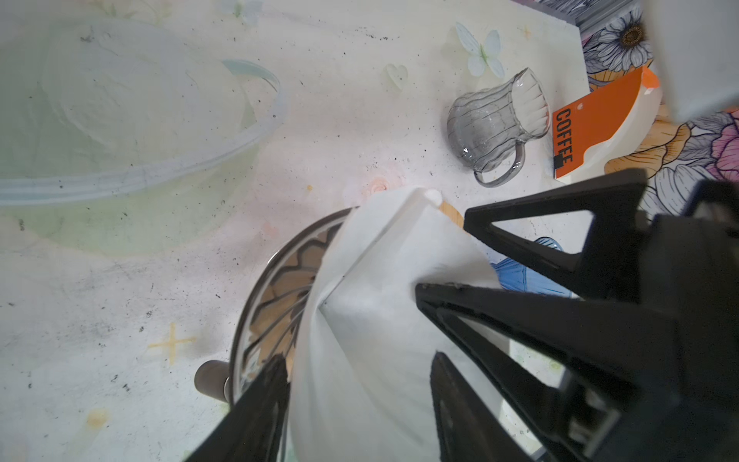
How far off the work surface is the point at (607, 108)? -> around 8.7 centimeters
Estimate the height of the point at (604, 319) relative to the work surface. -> around 23.8 centimeters
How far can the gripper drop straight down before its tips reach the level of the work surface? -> around 18.5 centimeters
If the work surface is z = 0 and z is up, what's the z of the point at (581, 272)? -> around 19.6 centimeters
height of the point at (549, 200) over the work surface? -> around 19.8 centimeters
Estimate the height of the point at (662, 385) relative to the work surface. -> around 24.9 centimeters
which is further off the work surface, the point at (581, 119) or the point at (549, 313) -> the point at (549, 313)
